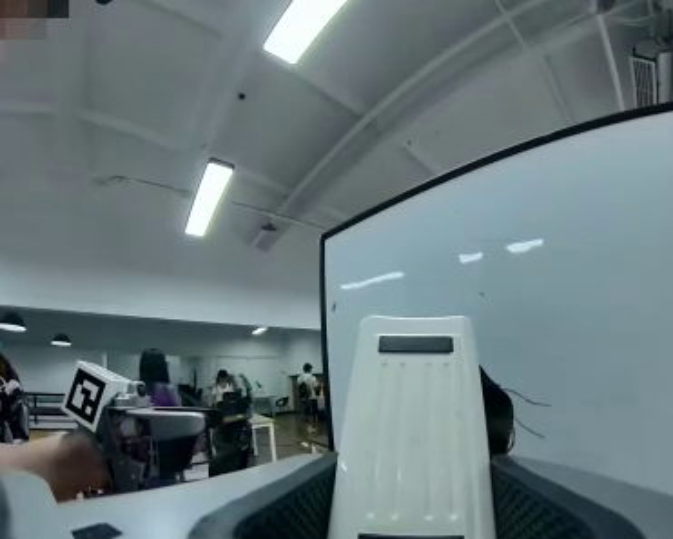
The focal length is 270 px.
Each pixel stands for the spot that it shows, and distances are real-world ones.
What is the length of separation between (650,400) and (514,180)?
432mm

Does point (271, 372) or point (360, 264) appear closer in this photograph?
point (360, 264)

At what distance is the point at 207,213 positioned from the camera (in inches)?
106.80

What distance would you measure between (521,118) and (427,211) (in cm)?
267.6

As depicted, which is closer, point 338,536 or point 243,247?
point 338,536

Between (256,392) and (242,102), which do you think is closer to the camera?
(242,102)

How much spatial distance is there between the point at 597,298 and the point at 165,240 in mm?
4747

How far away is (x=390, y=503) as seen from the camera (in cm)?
6.6

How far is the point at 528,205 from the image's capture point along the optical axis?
1.329ft

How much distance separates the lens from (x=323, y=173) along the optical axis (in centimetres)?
325.1

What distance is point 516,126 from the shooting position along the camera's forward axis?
2322 millimetres

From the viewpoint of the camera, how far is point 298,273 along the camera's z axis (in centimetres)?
514.9

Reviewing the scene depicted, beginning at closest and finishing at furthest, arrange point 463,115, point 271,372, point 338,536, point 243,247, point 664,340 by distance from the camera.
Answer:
point 338,536
point 664,340
point 463,115
point 243,247
point 271,372

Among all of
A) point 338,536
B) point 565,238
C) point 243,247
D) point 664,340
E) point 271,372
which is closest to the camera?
point 338,536

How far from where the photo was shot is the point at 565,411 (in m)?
0.27

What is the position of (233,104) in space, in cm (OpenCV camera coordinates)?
(-102.4, -157.0, 256.2)

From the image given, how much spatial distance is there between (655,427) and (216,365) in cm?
592.1

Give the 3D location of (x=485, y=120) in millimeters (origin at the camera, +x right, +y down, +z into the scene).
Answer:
(1362, -1543, 2376)

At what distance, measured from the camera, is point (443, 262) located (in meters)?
0.51

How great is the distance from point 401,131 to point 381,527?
111.26 inches

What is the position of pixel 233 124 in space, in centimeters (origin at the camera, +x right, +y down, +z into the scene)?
(-108.1, -147.3, 277.9)

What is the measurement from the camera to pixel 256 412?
5.04m

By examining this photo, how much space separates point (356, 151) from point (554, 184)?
274.0 centimetres
